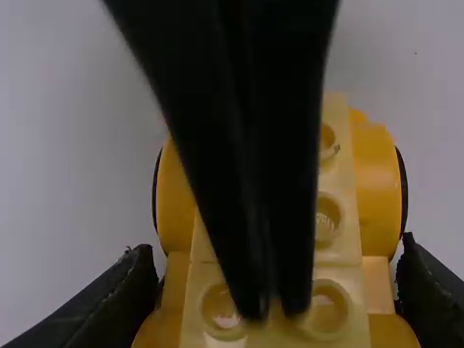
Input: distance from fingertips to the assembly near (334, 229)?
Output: Approximately 3.1 centimetres.
